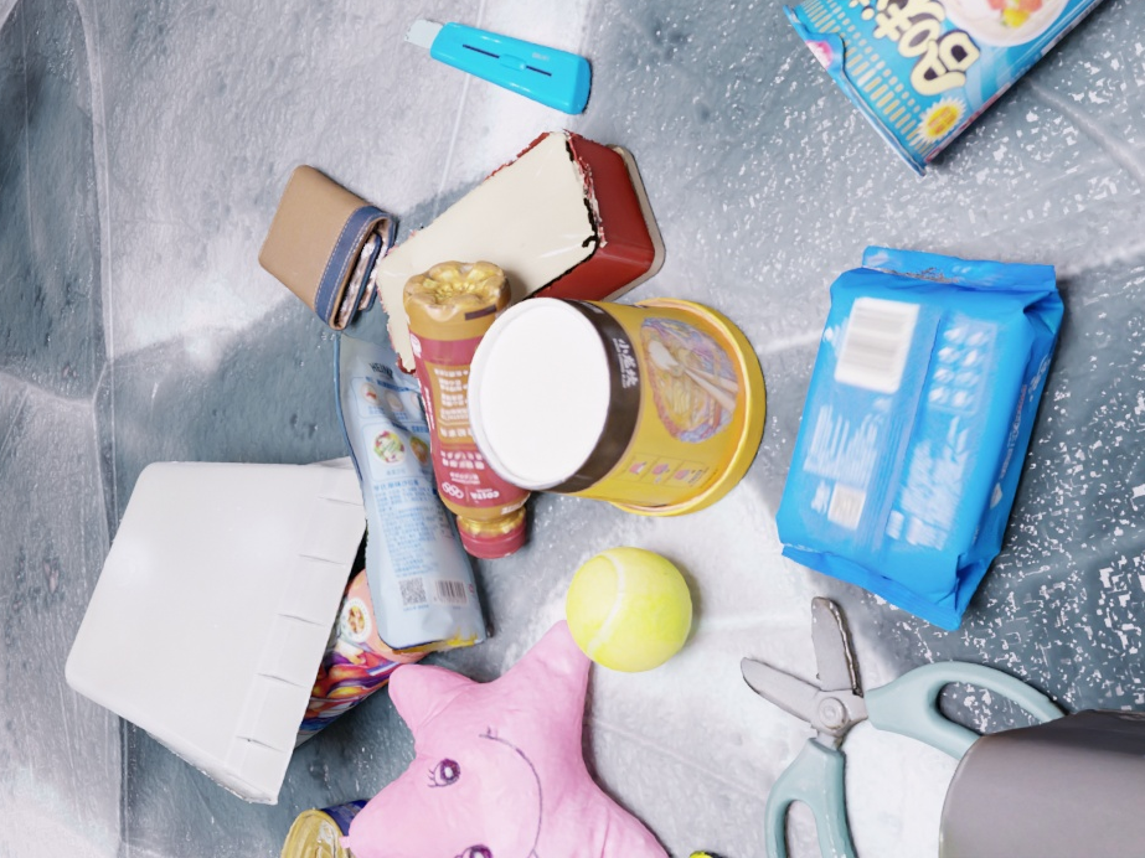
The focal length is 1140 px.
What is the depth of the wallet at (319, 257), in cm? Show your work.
Opposite edges: (269, 229), (374, 296)
True span ≈ 9.0 cm
Apparent span = √((374 - 269)² + (296 - 229)²) = 125 px
Distance from the camera = focal length × true span / apparent span = 1140 × 9.0 / 125 = 82.1 cm
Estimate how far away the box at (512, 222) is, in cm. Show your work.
Opposite edges: (376, 291), (647, 194)
True span ≈ 16.8 cm
Apparent span = √((647 - 376)² + (291 - 194)²) = 288 px
Distance from the camera = focal length × true span / apparent span = 1140 × 16.8 / 288 = 66.5 cm
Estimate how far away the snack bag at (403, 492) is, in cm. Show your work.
Opposite edges: (374, 343), (436, 650)
True span ≈ 18.9 cm
Apparent span = √((436 - 374)² + (650 - 343)²) = 313 px
Distance from the camera = focal length × true span / apparent span = 1140 × 18.9 / 313 = 68.8 cm
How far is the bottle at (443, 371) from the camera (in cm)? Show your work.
Opposite edges: (454, 260), (481, 559)
True span ≈ 16.9 cm
Apparent span = √((481 - 454)² + (559 - 260)²) = 300 px
Distance from the camera = focal length × true span / apparent span = 1140 × 16.9 / 300 = 64.2 cm
